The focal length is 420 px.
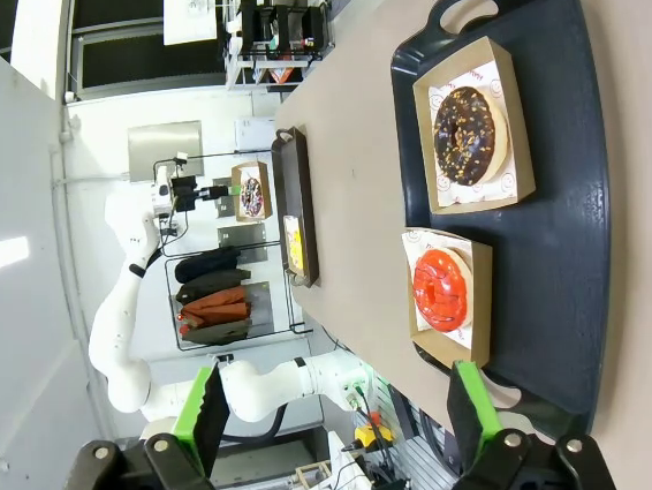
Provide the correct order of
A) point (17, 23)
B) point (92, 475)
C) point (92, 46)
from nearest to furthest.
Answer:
point (92, 475) < point (17, 23) < point (92, 46)

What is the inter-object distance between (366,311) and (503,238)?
39.5cm

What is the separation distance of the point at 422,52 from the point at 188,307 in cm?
420.9

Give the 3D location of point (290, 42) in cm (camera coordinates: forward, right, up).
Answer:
(299.2, -27.3, 158.1)

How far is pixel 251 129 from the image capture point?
4390 mm

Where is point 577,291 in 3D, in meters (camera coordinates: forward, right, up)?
(0.293, 0.203, -0.036)

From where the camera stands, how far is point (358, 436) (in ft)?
3.48

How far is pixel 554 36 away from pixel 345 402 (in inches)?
41.96

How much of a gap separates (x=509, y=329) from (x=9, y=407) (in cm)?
303.2

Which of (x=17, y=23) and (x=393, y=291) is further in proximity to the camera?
(x=17, y=23)

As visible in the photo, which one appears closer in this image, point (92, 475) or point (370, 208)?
point (92, 475)

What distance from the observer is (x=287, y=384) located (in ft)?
3.59

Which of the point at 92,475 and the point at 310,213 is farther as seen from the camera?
the point at 310,213

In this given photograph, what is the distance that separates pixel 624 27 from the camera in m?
0.21

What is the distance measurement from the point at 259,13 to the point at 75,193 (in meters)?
2.66

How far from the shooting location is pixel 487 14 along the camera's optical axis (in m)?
0.34

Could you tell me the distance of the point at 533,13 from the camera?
28.5cm

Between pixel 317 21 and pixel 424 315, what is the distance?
298.7 cm

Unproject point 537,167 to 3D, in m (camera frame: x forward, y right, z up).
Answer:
(0.320, 0.179, 0.067)

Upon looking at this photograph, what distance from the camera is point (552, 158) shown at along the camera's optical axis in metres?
0.30

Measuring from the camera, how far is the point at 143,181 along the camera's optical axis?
411.3 cm

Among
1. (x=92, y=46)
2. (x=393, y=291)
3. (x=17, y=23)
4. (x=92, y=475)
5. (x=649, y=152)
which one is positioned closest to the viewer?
(x=92, y=475)

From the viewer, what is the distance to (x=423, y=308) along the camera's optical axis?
46.0 centimetres
